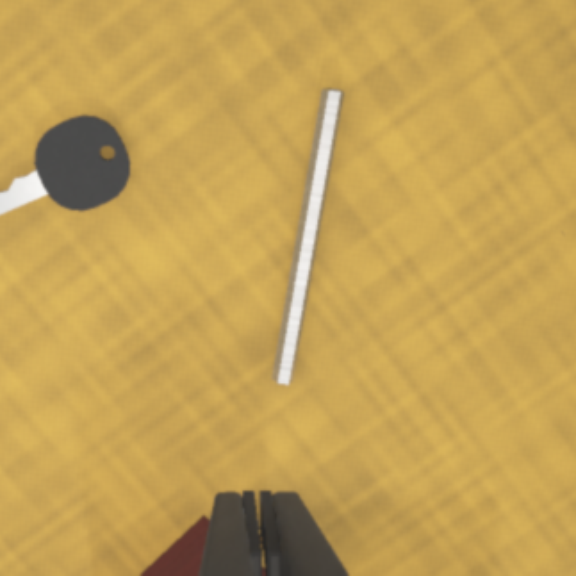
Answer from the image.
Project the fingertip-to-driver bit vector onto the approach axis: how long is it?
Approximately 9.9 cm.
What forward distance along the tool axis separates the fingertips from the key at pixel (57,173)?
Approximately 10.0 cm.
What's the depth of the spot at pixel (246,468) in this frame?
Approximately 28.6 cm.
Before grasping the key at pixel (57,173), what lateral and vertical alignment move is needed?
Left 4.8 cm, up 4.7 cm.
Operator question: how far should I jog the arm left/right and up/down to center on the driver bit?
Right 1.9 cm, up 3.0 cm.
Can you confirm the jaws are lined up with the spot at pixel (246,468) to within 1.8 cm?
No.
